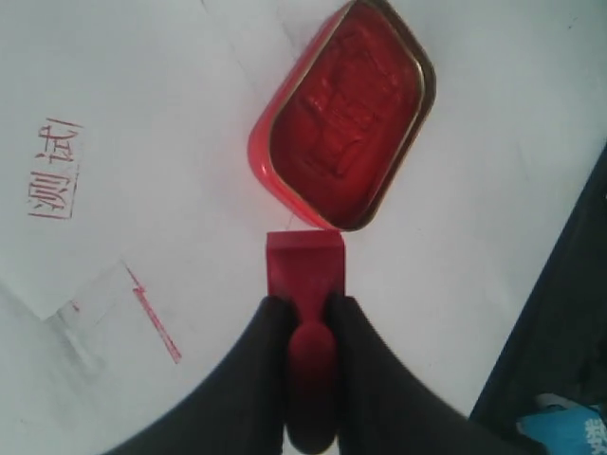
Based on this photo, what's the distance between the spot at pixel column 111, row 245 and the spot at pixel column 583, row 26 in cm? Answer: 48.1 cm
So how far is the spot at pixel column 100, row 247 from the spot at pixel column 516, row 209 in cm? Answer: 31.5 cm
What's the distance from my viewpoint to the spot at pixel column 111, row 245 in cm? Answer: 20.1 cm
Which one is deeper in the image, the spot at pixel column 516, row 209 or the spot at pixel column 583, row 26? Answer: the spot at pixel column 583, row 26
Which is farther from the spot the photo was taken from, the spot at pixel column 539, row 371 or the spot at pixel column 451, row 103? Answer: the spot at pixel column 539, row 371
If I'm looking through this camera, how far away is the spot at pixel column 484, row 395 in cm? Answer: 35.4 cm
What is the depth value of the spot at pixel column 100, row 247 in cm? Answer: 19.8 cm
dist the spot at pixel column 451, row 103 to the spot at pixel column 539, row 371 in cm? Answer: 31.8 cm
